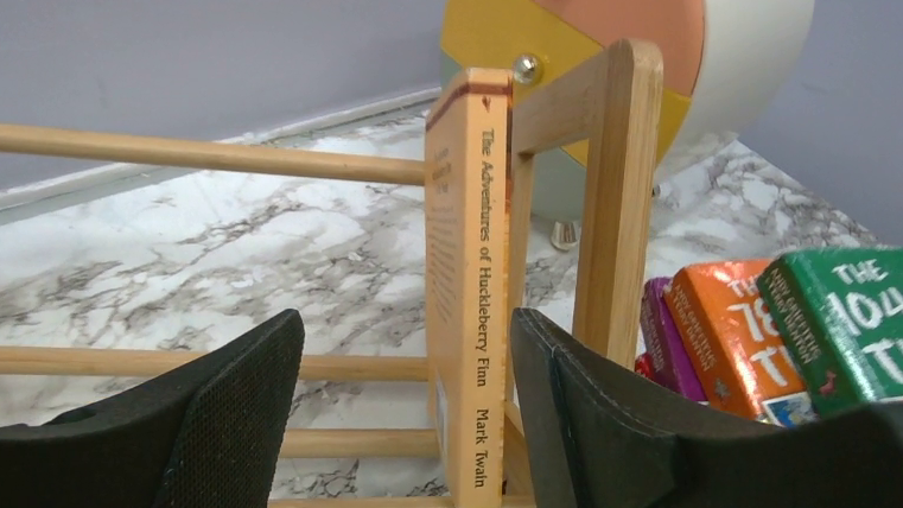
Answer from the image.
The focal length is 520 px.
Along the gripper's forward direction, how far do the fingertips have left to the green book @ (843, 293)? Round it. Tell me briefly.
=> The along-axis distance from the fingertips to the green book @ (843, 293) works out to 3 cm.
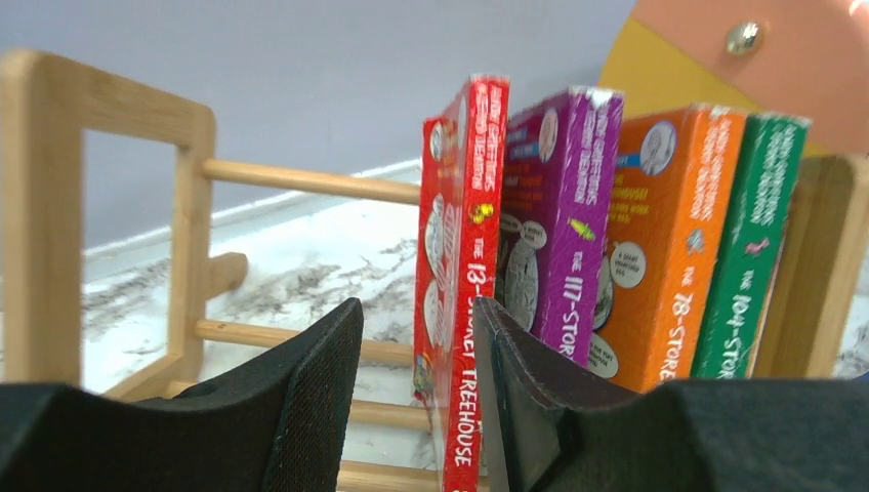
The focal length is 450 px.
Along the gripper's forward direction, how far do the fingertips have left to the green book @ (774, 140)? Round it. Tell me briefly.
=> The along-axis distance from the fingertips to the green book @ (774, 140) works out to 6 cm.
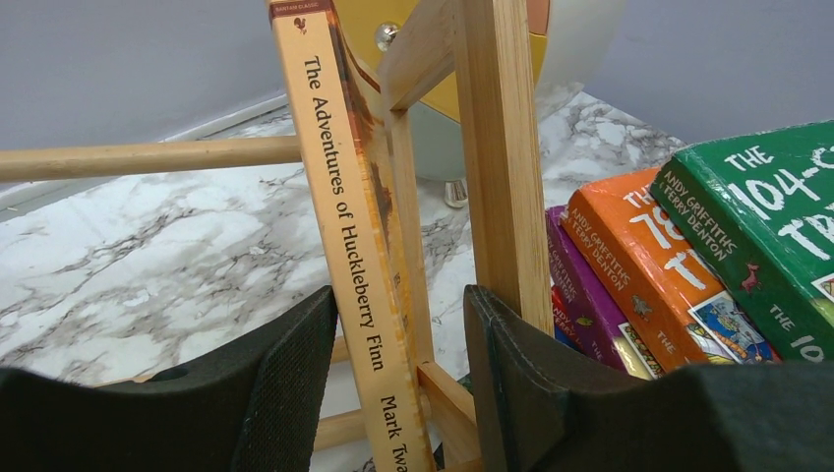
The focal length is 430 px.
Along the gripper's forward direction, how far do the fingertips have left to the green book @ (743, 187)? Round it. Tell me briefly.
=> The along-axis distance from the fingertips to the green book @ (743, 187) works out to 3 cm.
